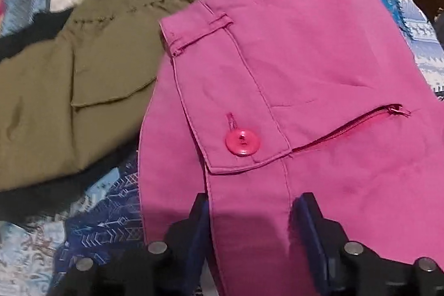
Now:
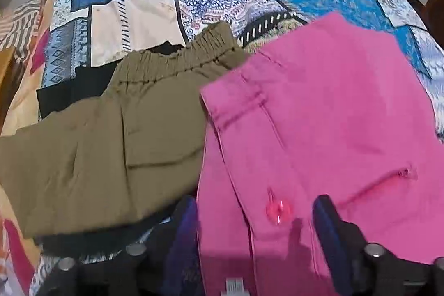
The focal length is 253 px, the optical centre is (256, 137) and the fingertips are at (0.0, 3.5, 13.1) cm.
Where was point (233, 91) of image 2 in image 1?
[194, 17]
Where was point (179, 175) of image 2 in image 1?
[128, 113]
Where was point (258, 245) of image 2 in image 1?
[213, 183]
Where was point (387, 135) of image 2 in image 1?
[373, 71]
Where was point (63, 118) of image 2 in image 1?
[13, 65]
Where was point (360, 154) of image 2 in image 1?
[341, 85]
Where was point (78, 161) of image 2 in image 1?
[24, 108]
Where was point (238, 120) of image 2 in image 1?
[197, 43]
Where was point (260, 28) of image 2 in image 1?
out of view
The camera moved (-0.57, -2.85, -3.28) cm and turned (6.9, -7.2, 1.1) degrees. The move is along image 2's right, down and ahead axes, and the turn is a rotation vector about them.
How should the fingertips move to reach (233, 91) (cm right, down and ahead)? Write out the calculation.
Same point in image 1: (194, 17)
Lens distortion: too large to triangulate
Estimated depth ≈ 21.5 cm
Right of the camera = (x − centre x) × depth ÷ focal length = (233 − 256) × 21.5 ÷ 253 = -2.0 cm
Down from the camera = (y − centre y) × depth ÷ focal length = (91 − 137) × 21.5 ÷ 253 = -3.9 cm
Offset = (right, down, depth) − fingertips = (-2.0, -3.9, 21.5) − (0.0, 3.5, 13.1) = (-2.0, -7.4, 8.4) cm
Is that point where the fingertips would close? no
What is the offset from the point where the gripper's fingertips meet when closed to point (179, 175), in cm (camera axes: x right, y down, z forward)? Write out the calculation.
Same point in image 1: (128, 113)
Lens distortion: too large to triangulate
Estimated depth ≈ 21.7 cm
Right of the camera ≈ -6.9 cm
Down from the camera ≈ 3.5 cm
Offset = (right, down, depth) − fingertips = (-6.9, 3.5, 21.7) − (0.0, 3.5, 13.1) = (-6.9, 0.0, 8.6) cm
Is that point where the fingertips would close? no
